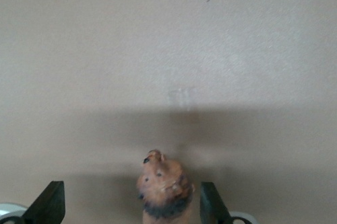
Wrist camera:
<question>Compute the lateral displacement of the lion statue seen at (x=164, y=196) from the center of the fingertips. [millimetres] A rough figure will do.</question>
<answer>right by 19 millimetres</answer>
